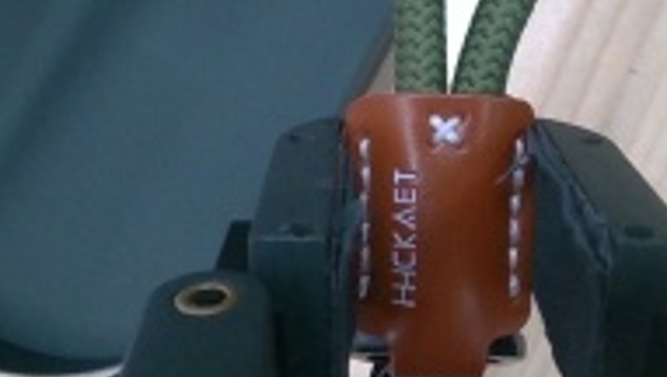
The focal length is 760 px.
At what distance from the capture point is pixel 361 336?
98mm

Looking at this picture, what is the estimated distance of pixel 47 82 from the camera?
26.8cm

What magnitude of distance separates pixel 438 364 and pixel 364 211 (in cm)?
2.2

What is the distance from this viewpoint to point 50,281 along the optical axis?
260 mm

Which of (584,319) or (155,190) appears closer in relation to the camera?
(584,319)

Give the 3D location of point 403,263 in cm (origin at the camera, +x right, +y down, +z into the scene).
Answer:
(0.9, 0.9, 9.5)

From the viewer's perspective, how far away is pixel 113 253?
0.258m

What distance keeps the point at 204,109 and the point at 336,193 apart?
0.176 m

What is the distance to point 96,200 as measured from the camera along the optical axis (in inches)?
10.27

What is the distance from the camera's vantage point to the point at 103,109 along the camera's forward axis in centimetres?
26.3

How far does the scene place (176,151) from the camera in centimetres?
25.8

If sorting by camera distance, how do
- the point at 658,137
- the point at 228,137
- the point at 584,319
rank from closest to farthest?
1. the point at 584,319
2. the point at 658,137
3. the point at 228,137

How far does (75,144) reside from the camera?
0.865 ft

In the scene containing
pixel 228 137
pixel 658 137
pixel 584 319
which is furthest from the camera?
pixel 228 137

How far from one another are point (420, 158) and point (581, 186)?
2.0 cm

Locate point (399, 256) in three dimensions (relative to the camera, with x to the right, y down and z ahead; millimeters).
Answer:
(8, 9, 95)

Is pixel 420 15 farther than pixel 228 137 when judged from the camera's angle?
No

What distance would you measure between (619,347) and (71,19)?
23.7cm

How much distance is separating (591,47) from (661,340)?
0.182m

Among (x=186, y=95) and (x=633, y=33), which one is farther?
(x=186, y=95)

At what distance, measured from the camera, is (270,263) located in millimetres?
80

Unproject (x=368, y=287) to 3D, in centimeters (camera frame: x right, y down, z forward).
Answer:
(0.5, 1.3, 9.6)
